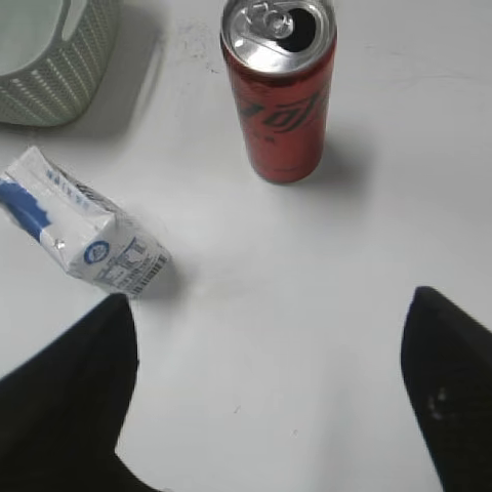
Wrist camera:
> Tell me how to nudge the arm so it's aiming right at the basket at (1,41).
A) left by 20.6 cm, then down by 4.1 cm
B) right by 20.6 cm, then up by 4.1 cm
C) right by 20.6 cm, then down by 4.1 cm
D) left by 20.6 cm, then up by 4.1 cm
D
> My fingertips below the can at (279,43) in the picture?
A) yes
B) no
A
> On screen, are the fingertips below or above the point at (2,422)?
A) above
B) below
A
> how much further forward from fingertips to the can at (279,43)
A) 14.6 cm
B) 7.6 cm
A
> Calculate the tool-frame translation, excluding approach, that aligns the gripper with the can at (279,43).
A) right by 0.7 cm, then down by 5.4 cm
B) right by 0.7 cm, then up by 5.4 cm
B
